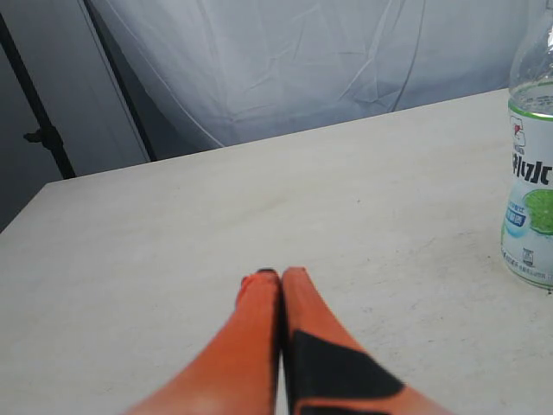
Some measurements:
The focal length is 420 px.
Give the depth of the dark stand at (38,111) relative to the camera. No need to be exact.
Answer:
approximately 76 centimeters
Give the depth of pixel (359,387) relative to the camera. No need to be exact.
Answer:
approximately 6 centimeters
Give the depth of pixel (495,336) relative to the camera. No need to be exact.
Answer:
approximately 32 centimeters
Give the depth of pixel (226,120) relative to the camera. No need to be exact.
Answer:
approximately 81 centimeters
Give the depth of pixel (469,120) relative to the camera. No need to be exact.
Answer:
approximately 63 centimeters
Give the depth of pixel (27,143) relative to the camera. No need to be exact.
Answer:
approximately 100 centimeters
